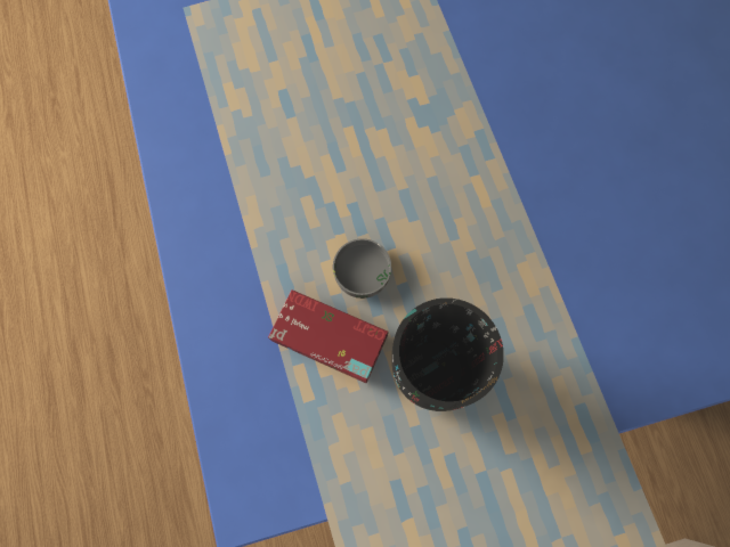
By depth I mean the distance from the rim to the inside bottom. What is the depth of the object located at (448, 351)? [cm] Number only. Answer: 12.3
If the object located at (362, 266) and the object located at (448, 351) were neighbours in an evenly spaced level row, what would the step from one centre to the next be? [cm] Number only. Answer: 11.7
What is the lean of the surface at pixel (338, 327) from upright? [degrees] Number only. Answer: 90
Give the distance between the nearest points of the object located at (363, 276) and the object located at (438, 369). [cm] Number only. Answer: 5.5
